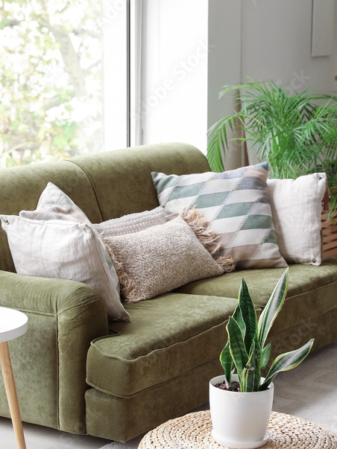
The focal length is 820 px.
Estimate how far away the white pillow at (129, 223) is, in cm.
337.3
